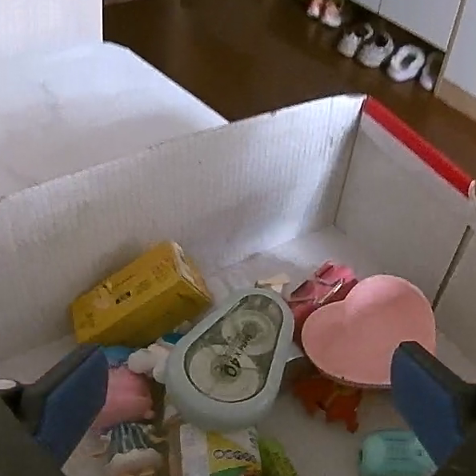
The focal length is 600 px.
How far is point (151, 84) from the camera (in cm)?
56.7
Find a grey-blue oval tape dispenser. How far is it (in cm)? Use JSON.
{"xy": [228, 357], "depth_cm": 27.2}
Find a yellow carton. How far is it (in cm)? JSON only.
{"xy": [142, 292], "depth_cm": 30.5}
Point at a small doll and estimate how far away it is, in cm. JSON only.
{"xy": [129, 396], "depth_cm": 28.7}
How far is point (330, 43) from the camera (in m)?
2.424
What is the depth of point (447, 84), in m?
2.086
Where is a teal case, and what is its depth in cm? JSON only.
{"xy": [393, 461], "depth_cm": 27.7}
